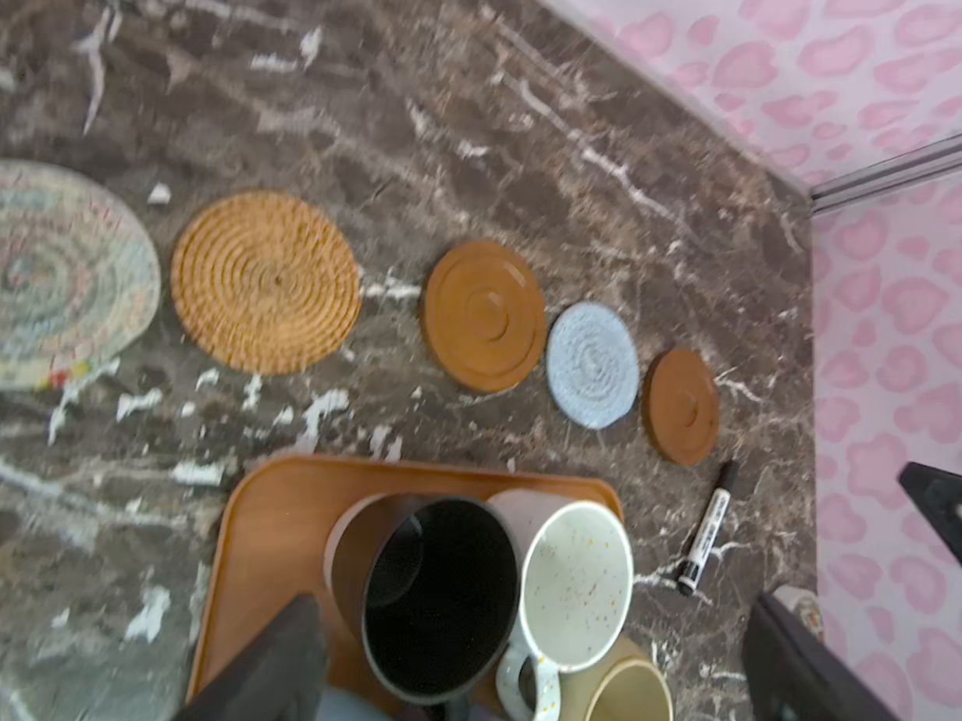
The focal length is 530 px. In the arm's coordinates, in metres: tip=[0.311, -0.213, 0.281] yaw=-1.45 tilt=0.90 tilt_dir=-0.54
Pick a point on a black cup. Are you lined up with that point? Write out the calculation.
Black cup: pixel (426, 558)
Spot straight below the gripper: (249, 497)
Error right in the picture ≈ 0.106 m
Error up in the picture ≈ -0.042 m
Picture right, in the arm's axes = (cos(yaw), sin(yaw)) = (cos(-1.45), sin(-1.45)) = (0.121, -0.993)
Picture up, in the arm's axes = (-sin(yaw), cos(yaw)) = (0.993, 0.121)
Move = error right * picture right + error up * picture up = 0.106 * (0.121, -0.993) + (-0.042) * (0.993, 0.121) = (-0.029, -0.110) m
Target = tip + move = (0.311, -0.213) + (-0.029, -0.110) = (0.282, -0.323) m
Length of the move = sqrt((-0.029)^2 + (-0.110)^2) = 0.114 m
Lined up (within 0.02 m)? 0.114 >= 0.02, so no
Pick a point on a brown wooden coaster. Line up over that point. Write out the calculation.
Brown wooden coaster: pixel (265, 278)
Spot straight below the gripper: (249, 497)
Error right in the picture ≈ -0.002 m
Error up in the picture ≈ 0.121 m
Picture right, in the arm's axes = (cos(yaw), sin(yaw)) = (cos(-1.45), sin(-1.45)) = (0.121, -0.993)
Picture up, in the arm's axes = (-sin(yaw), cos(yaw)) = (0.993, 0.121)
Move = error right * picture right + error up * picture up = -0.002 * (0.121, -0.993) + 0.121 * (0.993, 0.121) = (0.120, 0.017) m
Target = tip + move = (0.311, -0.213) + (0.120, 0.017) = (0.431, -0.196) m
Length of the move = sqrt(0.120^2 + 0.017^2) = 0.121 m
Lined up already (within 0.02 m)? 0.121 >= 0.02, so no
